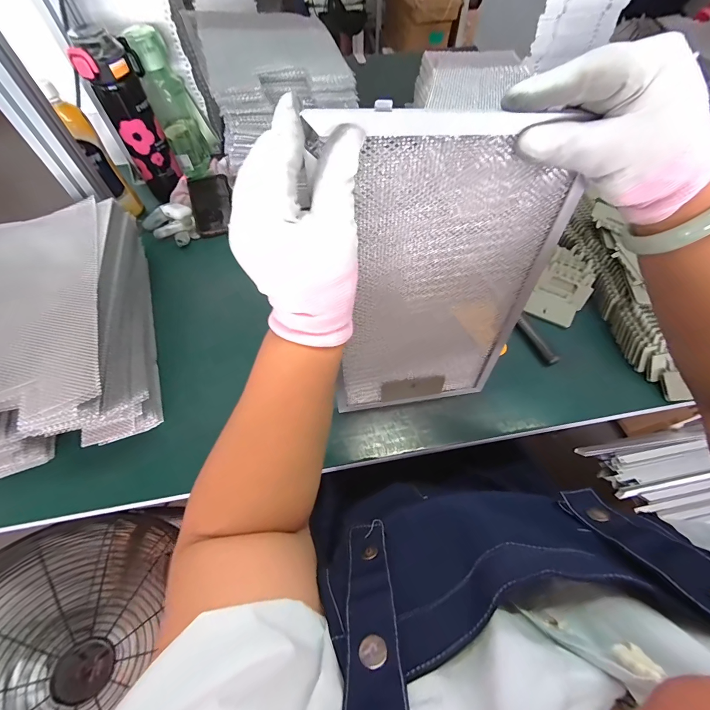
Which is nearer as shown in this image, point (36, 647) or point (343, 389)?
point (343, 389)

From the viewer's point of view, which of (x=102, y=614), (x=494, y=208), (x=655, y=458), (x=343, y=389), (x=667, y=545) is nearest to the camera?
(x=667, y=545)

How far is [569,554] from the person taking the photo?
19.2cm

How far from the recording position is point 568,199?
25.6cm

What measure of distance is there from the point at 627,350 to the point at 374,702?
0.557m

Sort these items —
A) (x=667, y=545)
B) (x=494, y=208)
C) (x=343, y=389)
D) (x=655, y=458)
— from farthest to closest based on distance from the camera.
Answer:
(x=655, y=458), (x=343, y=389), (x=494, y=208), (x=667, y=545)

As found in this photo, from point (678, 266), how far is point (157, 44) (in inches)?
31.69

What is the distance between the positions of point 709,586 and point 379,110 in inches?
12.13

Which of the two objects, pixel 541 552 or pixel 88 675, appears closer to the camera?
pixel 541 552

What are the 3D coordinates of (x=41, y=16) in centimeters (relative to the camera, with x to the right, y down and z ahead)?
(-49.5, -53.5, 52.4)

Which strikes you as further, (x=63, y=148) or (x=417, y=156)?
(x=63, y=148)

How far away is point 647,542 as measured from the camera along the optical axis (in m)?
0.204

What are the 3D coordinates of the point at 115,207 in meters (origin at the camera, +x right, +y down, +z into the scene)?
(-0.357, -0.220, 0.495)

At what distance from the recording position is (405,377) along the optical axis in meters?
0.428

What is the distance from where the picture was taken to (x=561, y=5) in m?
0.739

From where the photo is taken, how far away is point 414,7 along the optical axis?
1.774m

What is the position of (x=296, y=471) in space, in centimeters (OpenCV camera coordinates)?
(-4.8, 9.5, 27.2)

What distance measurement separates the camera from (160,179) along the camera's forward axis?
66.1 cm

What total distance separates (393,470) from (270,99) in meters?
0.593

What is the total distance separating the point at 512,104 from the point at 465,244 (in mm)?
98

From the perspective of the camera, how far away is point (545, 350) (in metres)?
0.495

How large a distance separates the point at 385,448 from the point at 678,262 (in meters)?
0.340

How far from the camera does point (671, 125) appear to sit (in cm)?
19.0
